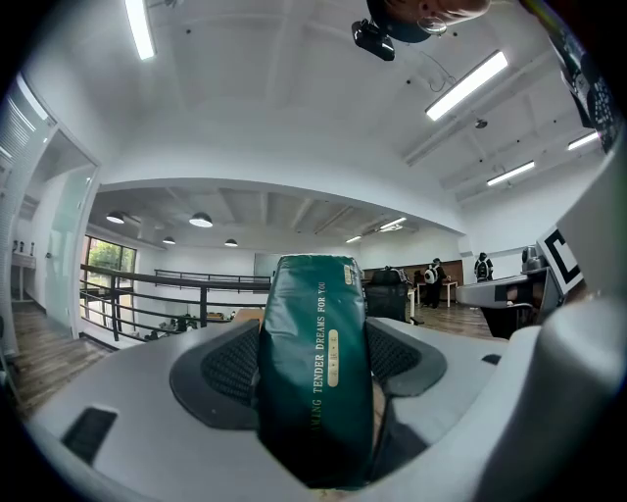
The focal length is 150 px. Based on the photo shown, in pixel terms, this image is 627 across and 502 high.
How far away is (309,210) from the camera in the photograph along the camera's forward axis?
18.006 ft

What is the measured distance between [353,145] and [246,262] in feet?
20.108

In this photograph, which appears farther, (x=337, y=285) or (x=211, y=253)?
(x=211, y=253)

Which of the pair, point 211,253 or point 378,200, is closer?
point 378,200

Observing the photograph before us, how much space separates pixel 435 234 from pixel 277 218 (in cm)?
625.1

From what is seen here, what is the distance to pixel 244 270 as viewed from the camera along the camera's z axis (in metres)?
6.368

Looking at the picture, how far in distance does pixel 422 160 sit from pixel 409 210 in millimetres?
1545

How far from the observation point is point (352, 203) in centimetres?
206.5

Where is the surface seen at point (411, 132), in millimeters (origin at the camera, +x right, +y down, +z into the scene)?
(1957, -2300, 2120)

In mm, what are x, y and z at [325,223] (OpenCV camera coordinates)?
(588, -1169, 6373)

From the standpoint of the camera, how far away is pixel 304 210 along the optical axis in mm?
5419

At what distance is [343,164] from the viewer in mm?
2050

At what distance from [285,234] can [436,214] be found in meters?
6.048

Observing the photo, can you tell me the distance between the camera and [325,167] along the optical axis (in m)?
1.929

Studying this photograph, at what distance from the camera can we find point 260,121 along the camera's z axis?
5.740 feet

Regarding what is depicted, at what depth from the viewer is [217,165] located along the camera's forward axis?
4.771 ft

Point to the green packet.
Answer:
[316, 369]

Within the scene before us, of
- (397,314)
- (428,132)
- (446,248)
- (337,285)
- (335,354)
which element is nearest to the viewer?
(335,354)
